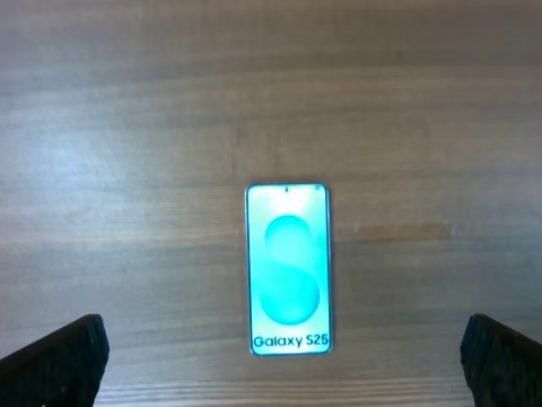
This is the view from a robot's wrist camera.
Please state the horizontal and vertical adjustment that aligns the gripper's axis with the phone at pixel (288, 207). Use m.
It's 0.001 meters right and 0.071 meters down in the gripper's frame.

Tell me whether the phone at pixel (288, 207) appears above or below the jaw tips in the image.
In the image, the phone at pixel (288, 207) is above the jaw tips.

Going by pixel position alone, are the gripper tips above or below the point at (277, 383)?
The gripper tips appear above the point at (277, 383) in the photo.

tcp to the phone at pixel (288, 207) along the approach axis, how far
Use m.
0.215 meters from the fingertips.

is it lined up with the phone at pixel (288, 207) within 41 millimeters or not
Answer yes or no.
No

